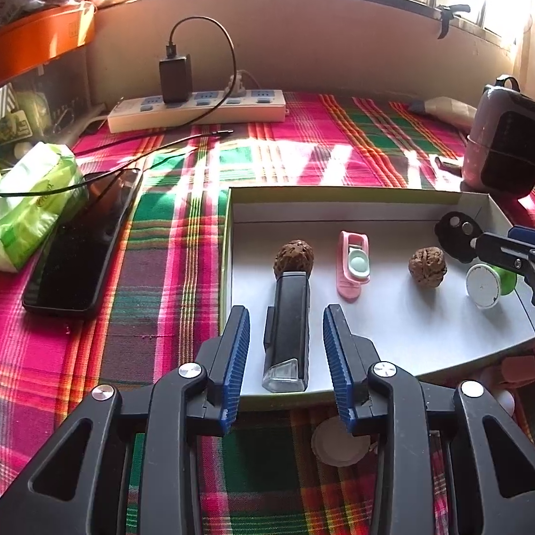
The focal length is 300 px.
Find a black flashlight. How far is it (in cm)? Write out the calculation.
Position in the image: (288, 325)
Endpoints: (264, 331), (308, 332)
Apparent size = √((308 − 264)² + (332 − 331)²) = 44 px
Real size ≈ 2.3 cm
Distance from the camera = focal length × real size ÷ apparent size = 300 × 2.3 ÷ 44 = 15.7 cm
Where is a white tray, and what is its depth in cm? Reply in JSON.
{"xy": [381, 210], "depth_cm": 23.6}
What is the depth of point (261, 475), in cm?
11.2
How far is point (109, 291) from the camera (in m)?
0.179
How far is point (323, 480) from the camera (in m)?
0.111
